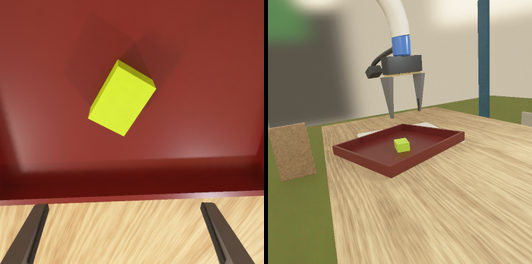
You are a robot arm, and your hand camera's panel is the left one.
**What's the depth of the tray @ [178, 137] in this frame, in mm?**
247mm

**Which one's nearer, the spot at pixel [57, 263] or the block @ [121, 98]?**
The block @ [121, 98]

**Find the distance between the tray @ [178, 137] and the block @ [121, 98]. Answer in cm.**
8.1cm

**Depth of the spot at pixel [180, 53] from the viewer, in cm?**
20.6cm

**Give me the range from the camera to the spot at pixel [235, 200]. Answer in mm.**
299mm

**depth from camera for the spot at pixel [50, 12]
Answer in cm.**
18.5cm

